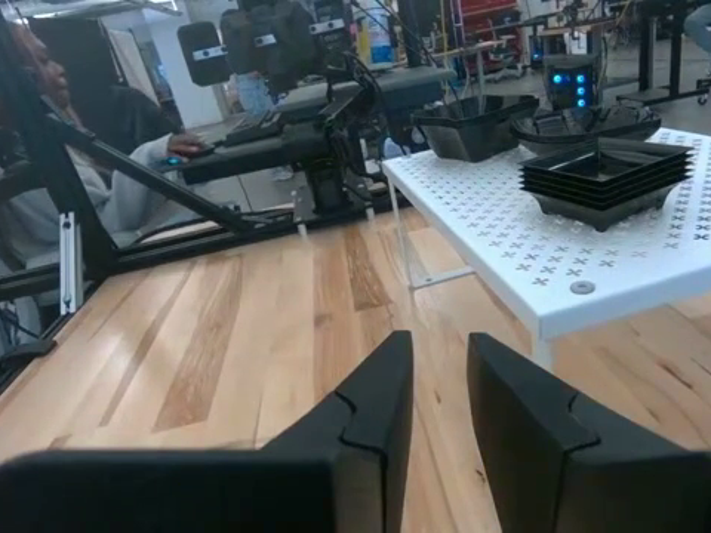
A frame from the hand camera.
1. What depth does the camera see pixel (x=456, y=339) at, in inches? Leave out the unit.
16.1
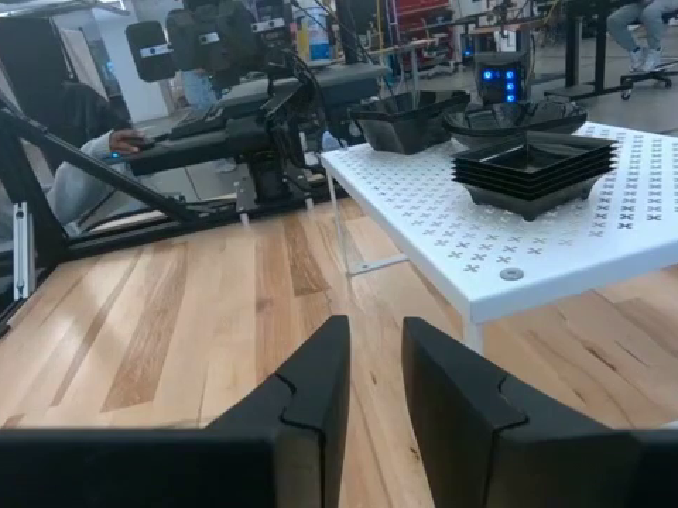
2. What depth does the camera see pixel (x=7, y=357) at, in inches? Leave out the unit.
19.1
